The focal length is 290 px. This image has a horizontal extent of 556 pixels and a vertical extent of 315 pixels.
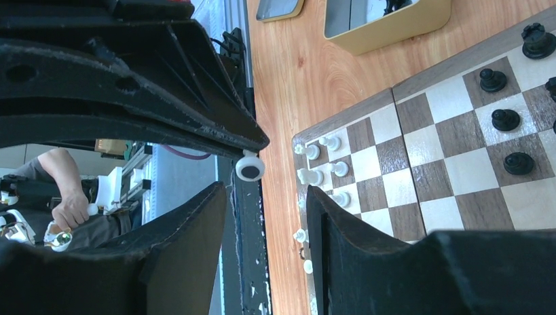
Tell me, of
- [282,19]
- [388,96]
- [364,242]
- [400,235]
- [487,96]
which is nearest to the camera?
[364,242]

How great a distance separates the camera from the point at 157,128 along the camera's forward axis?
14.0 centimetres

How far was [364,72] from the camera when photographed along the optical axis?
0.338m

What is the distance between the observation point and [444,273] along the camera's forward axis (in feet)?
0.104

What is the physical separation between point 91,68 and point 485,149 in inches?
9.77

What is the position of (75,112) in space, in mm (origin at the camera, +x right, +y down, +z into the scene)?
(-83, -19, 118)

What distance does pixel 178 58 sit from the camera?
0.146 m

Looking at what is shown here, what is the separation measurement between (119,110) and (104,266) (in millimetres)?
102

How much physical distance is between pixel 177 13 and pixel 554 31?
0.791 ft

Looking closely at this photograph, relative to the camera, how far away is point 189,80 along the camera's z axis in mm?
148

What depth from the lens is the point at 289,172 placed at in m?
0.412

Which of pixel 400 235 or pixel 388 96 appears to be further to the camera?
pixel 388 96

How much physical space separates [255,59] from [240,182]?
223 millimetres

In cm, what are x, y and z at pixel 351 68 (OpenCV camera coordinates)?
(8.9, -10.8, 35.3)

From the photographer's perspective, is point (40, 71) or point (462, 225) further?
point (462, 225)

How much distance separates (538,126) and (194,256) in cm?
23.0

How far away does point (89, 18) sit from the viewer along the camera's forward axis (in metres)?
0.110

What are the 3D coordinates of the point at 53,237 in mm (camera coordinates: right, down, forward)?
(-710, 252, 911)

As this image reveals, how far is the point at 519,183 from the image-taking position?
19.7cm

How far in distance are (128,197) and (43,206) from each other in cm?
26.8

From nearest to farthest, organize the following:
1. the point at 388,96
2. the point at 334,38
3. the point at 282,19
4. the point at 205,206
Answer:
the point at 205,206, the point at 388,96, the point at 334,38, the point at 282,19

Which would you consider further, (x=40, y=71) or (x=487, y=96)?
(x=487, y=96)

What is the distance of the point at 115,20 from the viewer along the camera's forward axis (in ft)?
0.390
